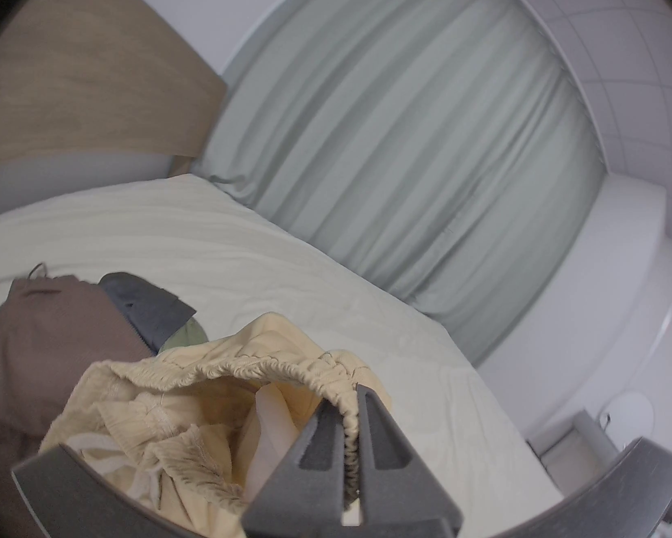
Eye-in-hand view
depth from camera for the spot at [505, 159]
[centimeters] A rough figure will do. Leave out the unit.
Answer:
101
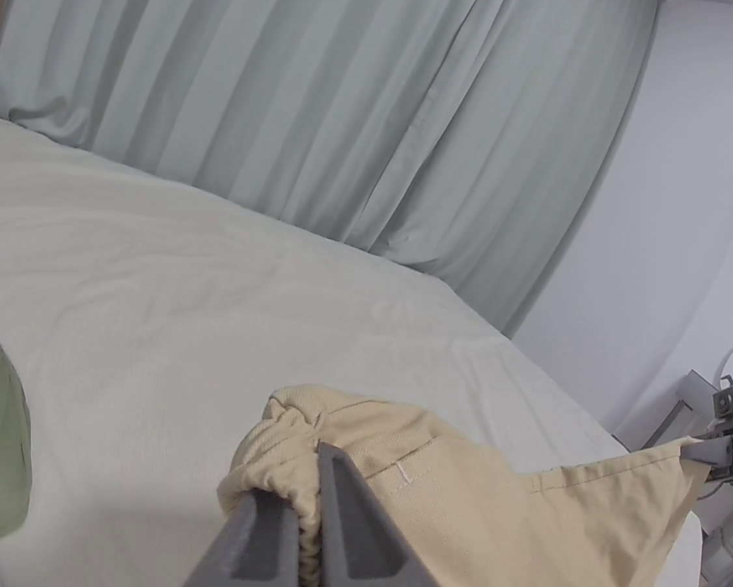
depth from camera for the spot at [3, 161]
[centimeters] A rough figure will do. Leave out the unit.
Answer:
39
